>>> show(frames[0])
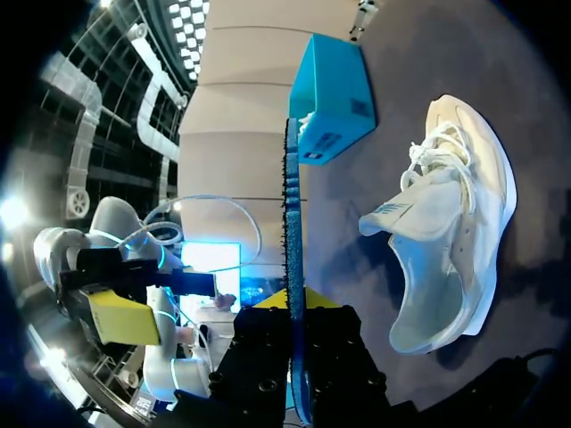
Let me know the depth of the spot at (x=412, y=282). 0.167 meters.
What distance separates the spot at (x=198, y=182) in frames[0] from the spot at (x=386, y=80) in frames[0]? Approximately 1.874 meters.
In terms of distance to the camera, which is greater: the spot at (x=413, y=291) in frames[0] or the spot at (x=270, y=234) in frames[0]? The farther one is the spot at (x=270, y=234) in frames[0].
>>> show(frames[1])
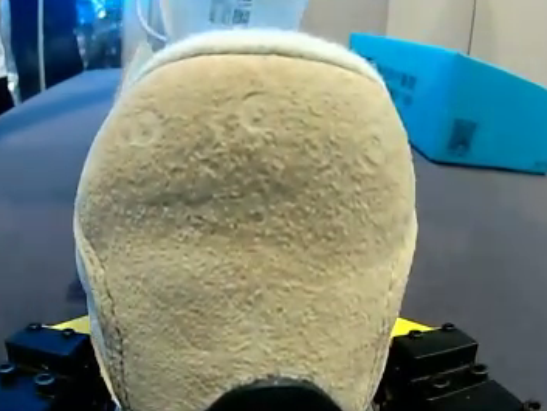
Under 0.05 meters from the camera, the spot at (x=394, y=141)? no
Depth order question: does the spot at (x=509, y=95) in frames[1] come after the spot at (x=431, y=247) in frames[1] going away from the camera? yes
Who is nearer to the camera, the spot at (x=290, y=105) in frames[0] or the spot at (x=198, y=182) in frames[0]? The spot at (x=290, y=105) in frames[0] is the nearer one.
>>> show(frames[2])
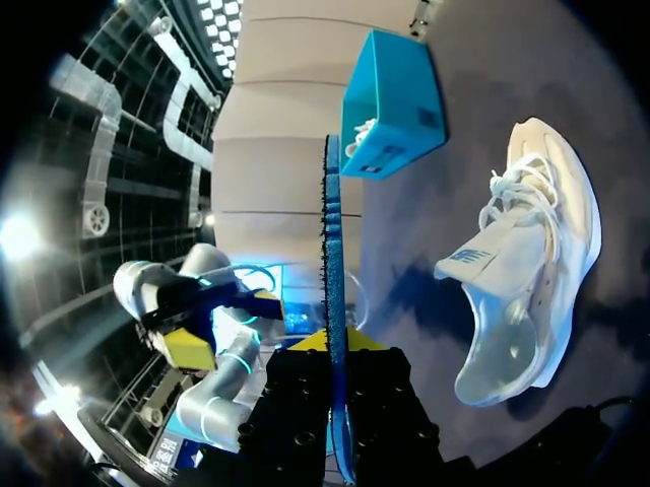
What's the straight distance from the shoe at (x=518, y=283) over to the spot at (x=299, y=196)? 1.855 meters or so.
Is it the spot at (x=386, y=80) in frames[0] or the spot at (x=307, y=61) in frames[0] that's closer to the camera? That's the spot at (x=386, y=80) in frames[0].
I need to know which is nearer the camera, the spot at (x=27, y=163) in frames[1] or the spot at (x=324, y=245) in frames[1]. The spot at (x=324, y=245) in frames[1] is closest.
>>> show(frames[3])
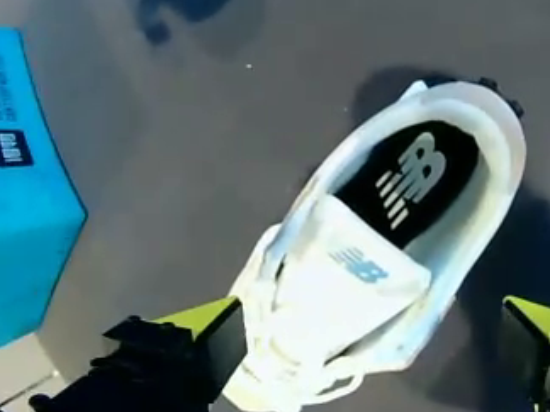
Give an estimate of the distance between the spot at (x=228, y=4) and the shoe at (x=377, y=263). Looks like 0.247 meters.
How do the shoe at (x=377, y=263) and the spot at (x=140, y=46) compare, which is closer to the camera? The shoe at (x=377, y=263) is nearer.
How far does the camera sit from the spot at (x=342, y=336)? The camera is 0.179 meters from the spot at (x=342, y=336).
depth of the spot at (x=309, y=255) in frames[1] Close to 0.062 meters.
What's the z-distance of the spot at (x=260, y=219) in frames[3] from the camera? Estimated at 0.285 meters.
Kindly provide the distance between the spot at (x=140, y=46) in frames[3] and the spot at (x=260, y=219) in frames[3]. It's about 0.210 meters.
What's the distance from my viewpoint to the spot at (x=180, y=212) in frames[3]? Estimated at 0.316 meters.
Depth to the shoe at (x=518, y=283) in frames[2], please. The camera is 0.085 meters from the shoe at (x=518, y=283) in frames[2].
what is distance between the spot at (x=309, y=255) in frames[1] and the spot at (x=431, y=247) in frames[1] Close to 0.194 meters.
